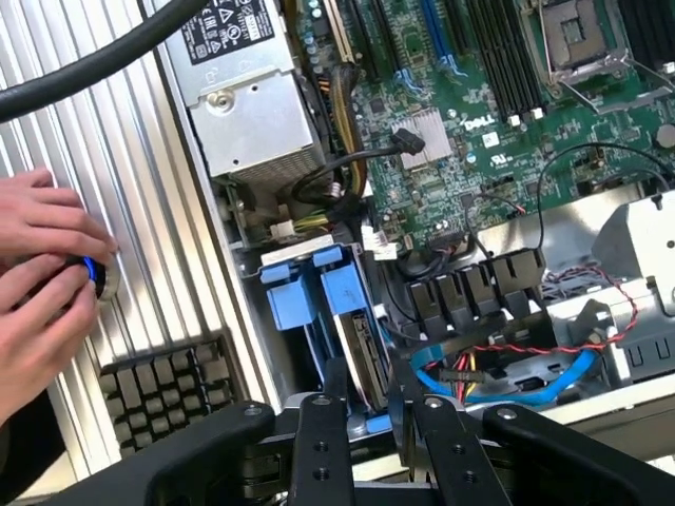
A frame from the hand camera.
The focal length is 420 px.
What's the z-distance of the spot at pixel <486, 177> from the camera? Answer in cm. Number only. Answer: 37.7
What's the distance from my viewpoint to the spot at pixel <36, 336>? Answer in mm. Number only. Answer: 317
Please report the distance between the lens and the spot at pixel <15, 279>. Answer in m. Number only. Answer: 0.308
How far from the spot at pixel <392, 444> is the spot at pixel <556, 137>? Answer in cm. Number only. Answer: 30.2
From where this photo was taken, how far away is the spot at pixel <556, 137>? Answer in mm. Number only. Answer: 372
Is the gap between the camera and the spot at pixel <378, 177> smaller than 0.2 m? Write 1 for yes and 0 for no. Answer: 0
